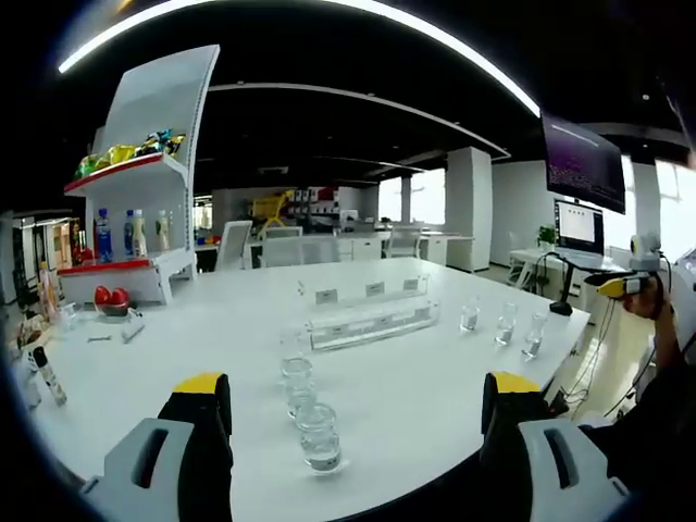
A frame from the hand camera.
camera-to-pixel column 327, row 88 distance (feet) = 7.4
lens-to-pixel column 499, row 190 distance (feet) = 14.9
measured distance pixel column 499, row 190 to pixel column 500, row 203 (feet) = 1.1
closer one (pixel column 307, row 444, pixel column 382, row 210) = pixel column 307, row 444
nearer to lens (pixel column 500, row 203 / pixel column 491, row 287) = pixel column 491, row 287
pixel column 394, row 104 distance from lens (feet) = 8.7
